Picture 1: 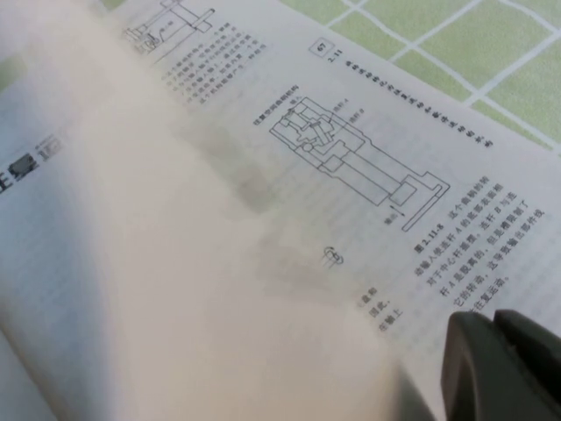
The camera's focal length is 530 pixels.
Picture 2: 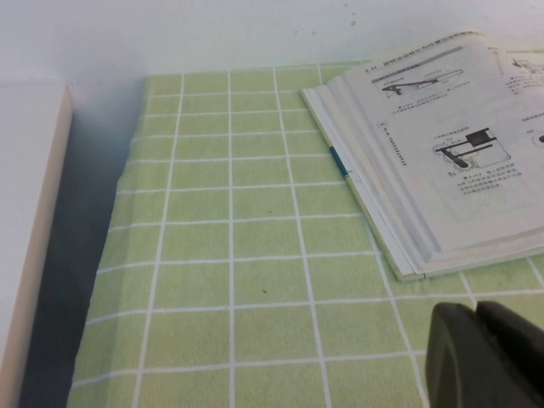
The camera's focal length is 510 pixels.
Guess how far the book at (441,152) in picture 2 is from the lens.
41 centimeters
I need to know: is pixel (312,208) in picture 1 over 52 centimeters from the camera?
No
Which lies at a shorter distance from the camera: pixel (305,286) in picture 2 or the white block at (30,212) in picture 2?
Pixel (305,286) in picture 2
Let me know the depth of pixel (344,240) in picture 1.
20 centimeters
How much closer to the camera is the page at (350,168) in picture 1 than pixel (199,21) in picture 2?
33 centimeters
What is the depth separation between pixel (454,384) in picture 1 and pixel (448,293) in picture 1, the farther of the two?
7 centimeters
